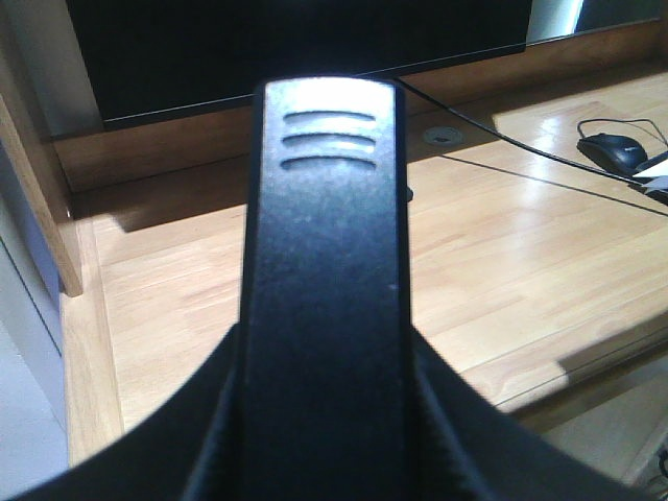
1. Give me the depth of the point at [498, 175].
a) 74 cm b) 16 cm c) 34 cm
a
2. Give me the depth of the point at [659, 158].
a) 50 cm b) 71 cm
b
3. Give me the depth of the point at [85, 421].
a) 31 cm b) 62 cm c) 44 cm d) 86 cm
c
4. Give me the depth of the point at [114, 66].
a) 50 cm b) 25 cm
a
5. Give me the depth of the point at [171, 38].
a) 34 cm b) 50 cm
b
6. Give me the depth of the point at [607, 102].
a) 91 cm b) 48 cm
a
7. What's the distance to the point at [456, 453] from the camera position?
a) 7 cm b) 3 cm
a
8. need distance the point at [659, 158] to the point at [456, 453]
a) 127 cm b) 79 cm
b
